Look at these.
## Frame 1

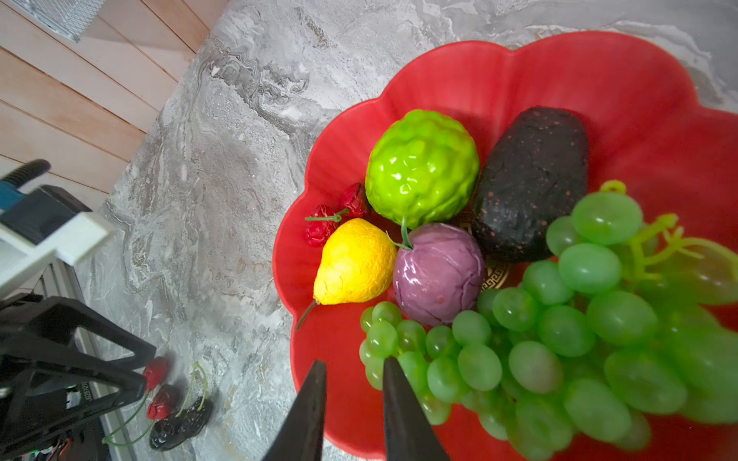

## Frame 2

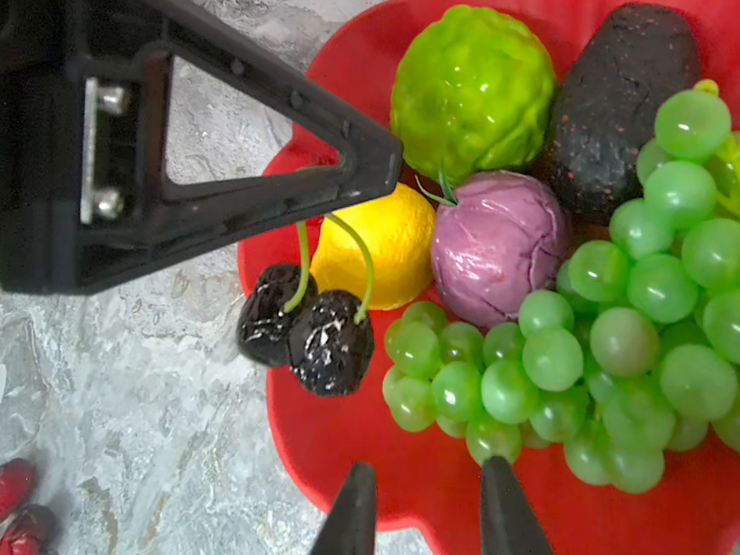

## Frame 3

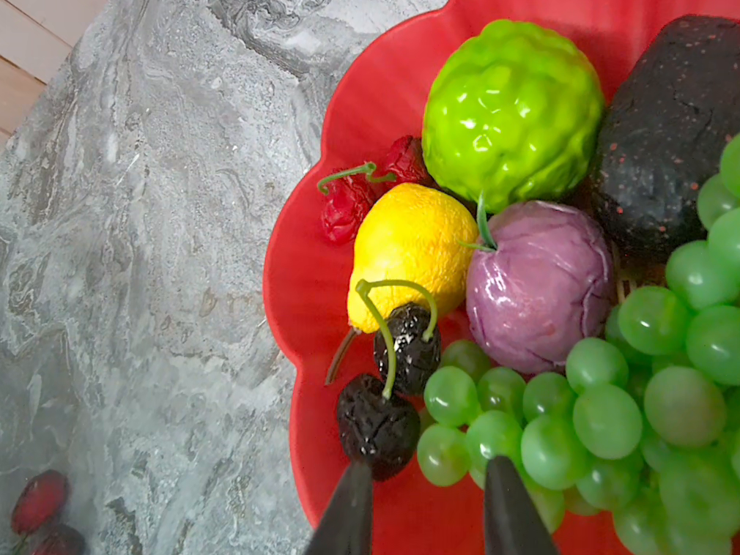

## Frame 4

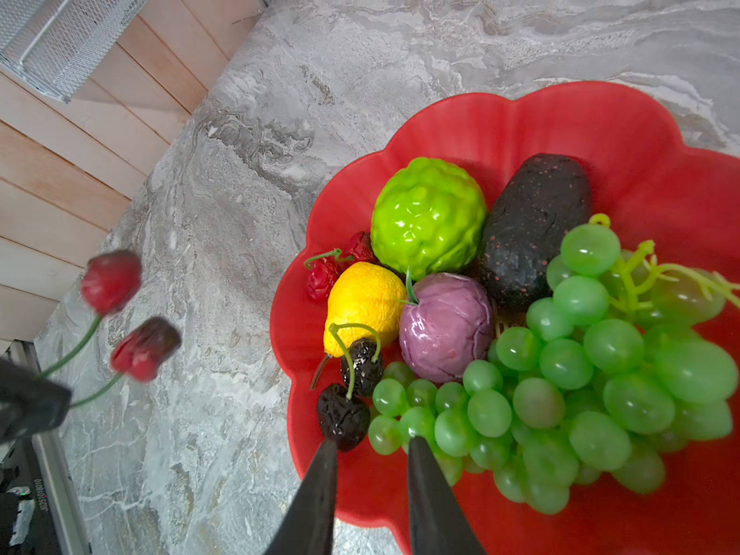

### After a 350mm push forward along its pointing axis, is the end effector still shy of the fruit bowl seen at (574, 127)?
no

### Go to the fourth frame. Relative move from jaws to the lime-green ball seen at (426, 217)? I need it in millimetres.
Shift 33mm to the right, 38mm up and 100mm forward.

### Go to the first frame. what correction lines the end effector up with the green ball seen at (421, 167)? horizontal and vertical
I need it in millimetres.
Shift 39mm to the right and 51mm up.

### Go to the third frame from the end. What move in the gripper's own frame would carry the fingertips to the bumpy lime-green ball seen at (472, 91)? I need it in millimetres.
20mm to the right, 41mm up and 117mm forward, relative to the hand.

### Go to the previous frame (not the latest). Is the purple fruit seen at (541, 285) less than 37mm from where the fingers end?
no

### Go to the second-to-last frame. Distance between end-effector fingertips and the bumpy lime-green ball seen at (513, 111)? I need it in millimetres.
Around 112mm to the bumpy lime-green ball seen at (513, 111).

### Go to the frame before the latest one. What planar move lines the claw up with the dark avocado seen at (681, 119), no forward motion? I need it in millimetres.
About 83mm to the right and 41mm up.

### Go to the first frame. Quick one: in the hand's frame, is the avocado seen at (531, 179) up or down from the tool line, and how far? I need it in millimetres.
Target offset 49mm up.

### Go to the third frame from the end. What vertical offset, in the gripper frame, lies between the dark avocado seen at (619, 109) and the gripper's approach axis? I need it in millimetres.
39mm up relative to the gripper axis.

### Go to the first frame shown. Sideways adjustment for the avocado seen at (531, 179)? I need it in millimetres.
Looks like 91mm to the right.

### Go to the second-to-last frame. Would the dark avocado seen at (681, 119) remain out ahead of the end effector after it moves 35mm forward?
yes

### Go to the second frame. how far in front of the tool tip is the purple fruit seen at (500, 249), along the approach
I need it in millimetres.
Roughly 85mm ahead of the tips.

